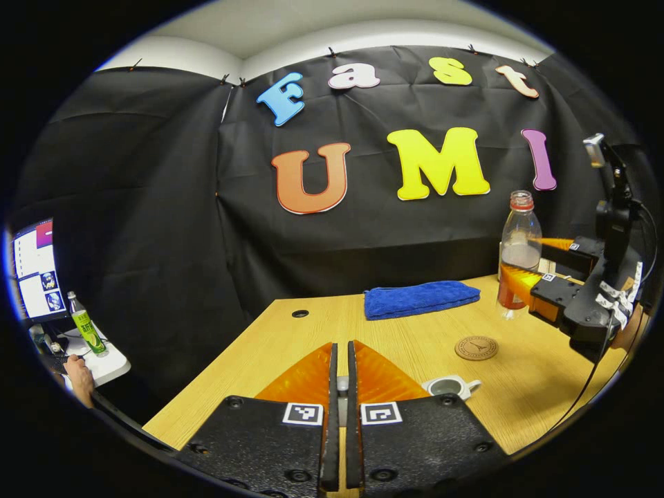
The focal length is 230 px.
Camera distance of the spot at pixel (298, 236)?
75 cm
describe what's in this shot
A fisheye view over a gripper's orange fingers shows a wooden table with a blue cloth, a round coaster, a small cup and a bottle held by a second gripper, with colorful letters spelling "Fast UMI" on a black curtain behind.
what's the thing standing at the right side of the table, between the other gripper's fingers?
It's a clear plastic bottle.
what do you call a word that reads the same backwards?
a palindrome
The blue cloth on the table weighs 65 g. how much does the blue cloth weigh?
The blue cloth weighs 65 g.
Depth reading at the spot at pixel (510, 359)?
24 cm
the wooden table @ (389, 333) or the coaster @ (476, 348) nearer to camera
the coaster
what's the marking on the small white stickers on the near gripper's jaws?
black and white square fiducial-style tags
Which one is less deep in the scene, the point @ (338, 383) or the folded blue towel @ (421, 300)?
the point @ (338, 383)
